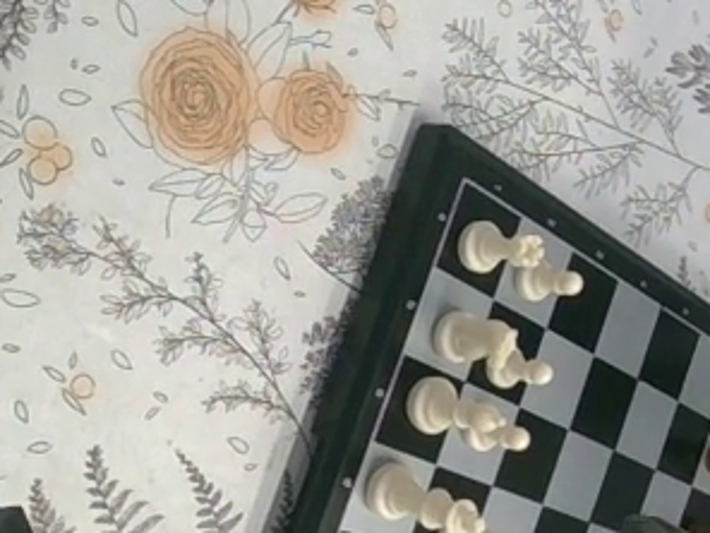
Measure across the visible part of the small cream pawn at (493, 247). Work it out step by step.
Real size ≈ 3.0 cm
Endpoints: (459, 247), (543, 247)
Size in pixels = 543 - 459 = 84 px
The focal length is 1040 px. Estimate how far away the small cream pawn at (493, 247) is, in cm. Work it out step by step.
Depth = focal length × real size / size in pixels = 1040 × 3.0 / 84 = 37.1 cm
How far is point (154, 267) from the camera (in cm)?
30.8
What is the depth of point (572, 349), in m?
0.402
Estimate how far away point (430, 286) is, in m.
0.352
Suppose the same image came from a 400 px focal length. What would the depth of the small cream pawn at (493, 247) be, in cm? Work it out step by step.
Depth = focal length × real size / size in pixels = 400 × 3.0 / 84 = 14.3 cm
